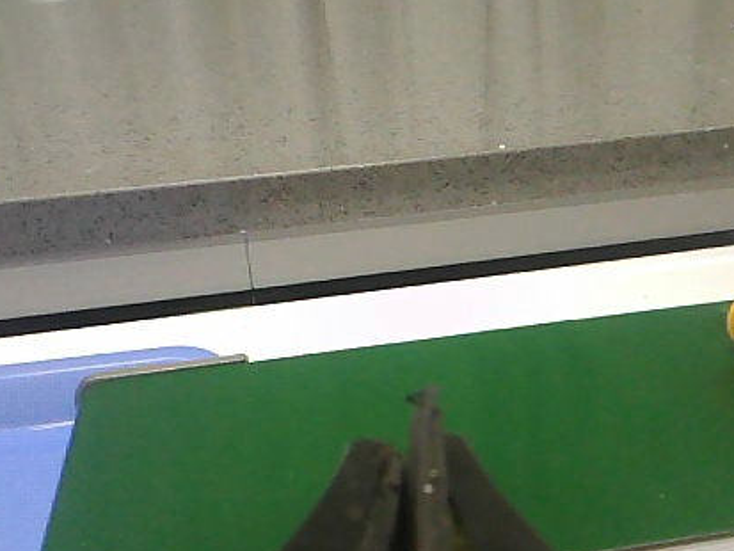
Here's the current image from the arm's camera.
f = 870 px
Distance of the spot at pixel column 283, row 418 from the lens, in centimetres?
38.5 cm
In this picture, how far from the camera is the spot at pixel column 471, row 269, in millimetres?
607 mm
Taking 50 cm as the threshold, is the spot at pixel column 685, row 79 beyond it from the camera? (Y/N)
Y
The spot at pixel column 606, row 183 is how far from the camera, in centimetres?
58.2 cm
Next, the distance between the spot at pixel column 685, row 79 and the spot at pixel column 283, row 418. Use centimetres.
45.8 cm
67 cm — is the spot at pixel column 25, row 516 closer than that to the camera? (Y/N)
Y
